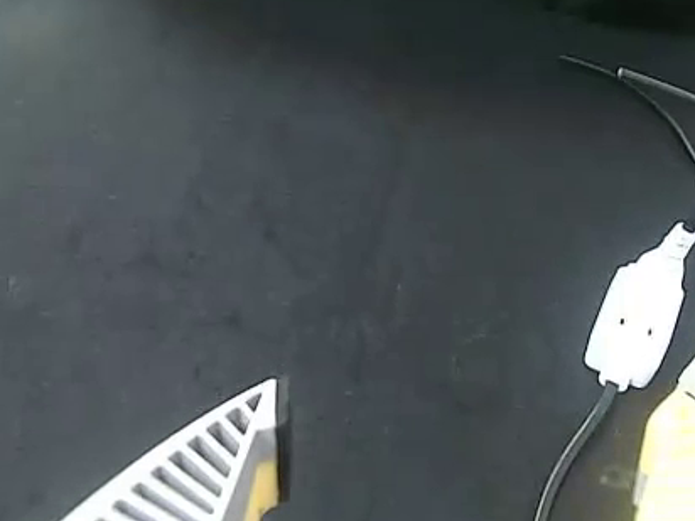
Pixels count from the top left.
What depth does the camera see the inline socket at pixel (635, 327) at?
Answer:
The inline socket at pixel (635, 327) sits about 31.0 cm away.
Is the spot at pixel (608, 117) more remote from the camera than the spot at pixel (577, 311)? (Y/N)
Answer:
Y
How far do you reckon the spot at pixel (479, 144) is from the inline socket at pixel (635, 327)?
Answer:
12.4 cm
Where along the depth axis is the spot at pixel (510, 424), counting from the camera?
Answer:
The depth is 31.0 cm.
Depth of the spot at pixel (223, 76) minus depth of the spot at pixel (619, 515)?
Answer:
Looks like 11.6 cm.
What's the depth of the spot at pixel (407, 41) in this frame?
Answer:
It's about 42.5 cm away.
